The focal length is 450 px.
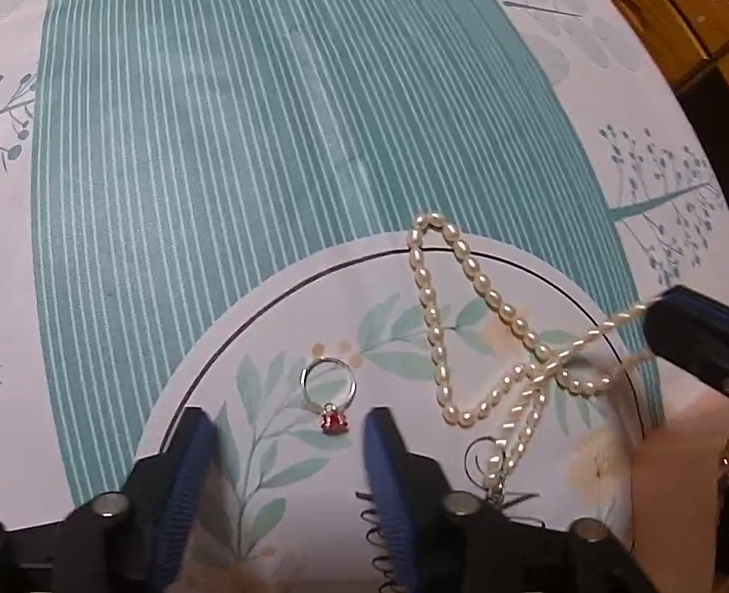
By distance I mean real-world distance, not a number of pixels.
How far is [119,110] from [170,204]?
0.047 metres

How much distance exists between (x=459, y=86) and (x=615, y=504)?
7.35 inches

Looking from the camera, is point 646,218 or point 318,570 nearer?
point 318,570

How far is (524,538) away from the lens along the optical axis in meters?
0.076

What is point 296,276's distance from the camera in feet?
0.459

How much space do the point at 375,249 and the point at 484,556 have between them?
0.338 feet

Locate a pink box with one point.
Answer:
(673, 458)

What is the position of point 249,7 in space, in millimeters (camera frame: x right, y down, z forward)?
(-45, -126, 162)

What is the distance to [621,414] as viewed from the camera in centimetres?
16.1

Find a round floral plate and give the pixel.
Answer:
(220, 378)

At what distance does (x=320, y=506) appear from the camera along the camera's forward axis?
0.126 m

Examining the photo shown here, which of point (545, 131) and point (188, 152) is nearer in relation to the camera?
point (188, 152)

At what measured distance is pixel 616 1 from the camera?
64.0 centimetres

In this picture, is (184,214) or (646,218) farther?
(646,218)

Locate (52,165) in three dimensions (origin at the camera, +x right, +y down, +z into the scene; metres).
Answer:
(-0.109, -0.048, 0.127)

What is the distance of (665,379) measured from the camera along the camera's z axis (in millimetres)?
172

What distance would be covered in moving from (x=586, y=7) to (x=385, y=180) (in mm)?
223

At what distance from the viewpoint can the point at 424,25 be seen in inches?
7.14

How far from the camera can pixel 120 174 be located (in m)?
0.133

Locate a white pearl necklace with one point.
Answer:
(447, 312)

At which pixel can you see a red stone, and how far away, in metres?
(334,422), 0.129 metres
